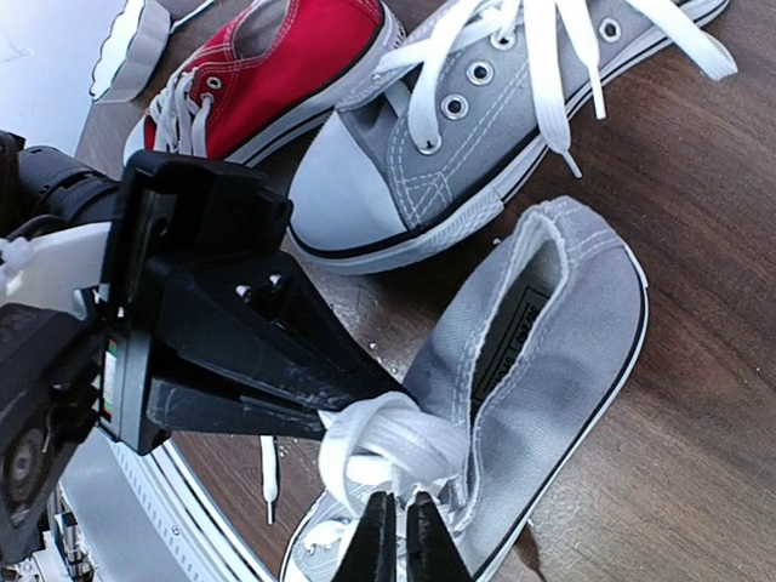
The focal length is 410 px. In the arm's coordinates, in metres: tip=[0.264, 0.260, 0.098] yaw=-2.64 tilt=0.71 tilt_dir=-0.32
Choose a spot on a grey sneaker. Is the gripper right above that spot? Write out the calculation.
Grey sneaker: at (531, 351)
Spot straight below the gripper: (405, 504)
Gap right in the image ≈ 0.022 m
Gap up in the image ≈ 0.037 m
Image right, in the arm's axes = (cos(yaw), sin(yaw)) = (cos(-2.64), sin(-2.64)) = (-0.877, -0.481)
Image up, in the arm's axes = (-sin(yaw), cos(yaw)) = (0.481, -0.877)
Move = gap right · image right + gap up · image up = 0.022 · (-0.877, -0.481) + 0.037 · (0.481, -0.877) = (-0.001, -0.043) m
Goal = tip + move = (0.264, 0.260) + (-0.001, -0.043) = (0.263, 0.217) m
Distance to move = √((-0.001)² + (-0.043)²) = 0.043 m
Lined up (within 0.02 m)? 0.043 ≥ 0.02, so no
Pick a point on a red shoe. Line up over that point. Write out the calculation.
Red shoe: at (264, 81)
Spot straight below the gripper: (405, 504)
Gap right in the image ≈ -0.104 m
Gap up in the image ≈ 0.174 m
Image right, in the arm's axes = (cos(yaw), sin(yaw)) = (cos(-2.64), sin(-2.64)) = (-0.877, -0.481)
Image up, in the arm's axes = (-sin(yaw), cos(yaw)) = (0.481, -0.877)
Move = gap right · image right + gap up · image up = -0.104 · (-0.877, -0.481) + 0.174 · (0.481, -0.877) = (0.175, -0.103) m
Goal = tip + move = (0.264, 0.260) + (0.175, -0.103) = (0.439, 0.157) m
Distance to move = √(0.175² + (-0.103)²) = 0.203 m
Already lined up (within 0.02 m)? 0.203 ≥ 0.02, so no
